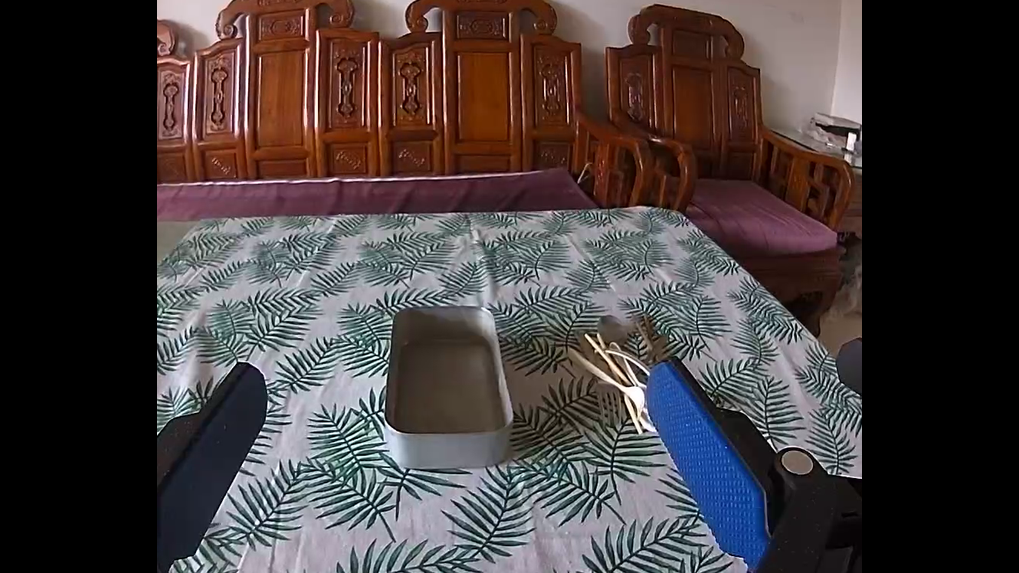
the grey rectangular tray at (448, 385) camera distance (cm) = 54.0
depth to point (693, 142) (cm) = 165.9
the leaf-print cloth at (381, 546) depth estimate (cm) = 35.4
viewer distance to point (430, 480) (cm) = 42.3
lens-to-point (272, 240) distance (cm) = 81.6
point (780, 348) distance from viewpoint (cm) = 62.6
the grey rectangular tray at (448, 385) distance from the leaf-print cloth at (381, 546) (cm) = 22.0
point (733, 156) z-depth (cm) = 169.6
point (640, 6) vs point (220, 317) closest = point (220, 317)
